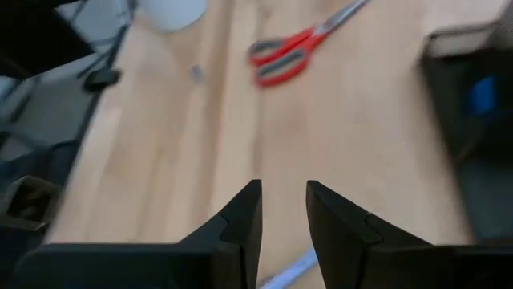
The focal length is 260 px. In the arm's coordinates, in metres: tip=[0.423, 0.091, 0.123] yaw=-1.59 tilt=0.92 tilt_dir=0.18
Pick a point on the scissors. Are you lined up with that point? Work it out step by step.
Scissors: pixel (280, 55)
Spot straight below the gripper: (307, 242)
Error right in the picture ≈ -0.011 m
Error up in the picture ≈ 0.210 m
Picture right, in the arm's axes = (cos(yaw), sin(yaw)) = (cos(-1.59), sin(-1.59)) = (-0.019, -1.000)
Picture up, in the arm's axes = (-sin(yaw), cos(yaw)) = (1.000, -0.019)
Move = error right × picture right + error up × picture up = -0.011 × (-0.019, -1.000) + 0.210 × (1.000, -0.019) = (0.210, 0.007) m
Goal = tip + move = (0.423, 0.091) + (0.210, 0.007) = (0.633, 0.098) m
Length of the move = √(0.210² + 0.007²) = 0.210 m
Lined up (within 0.02 m)? 0.210 ≥ 0.02, so no
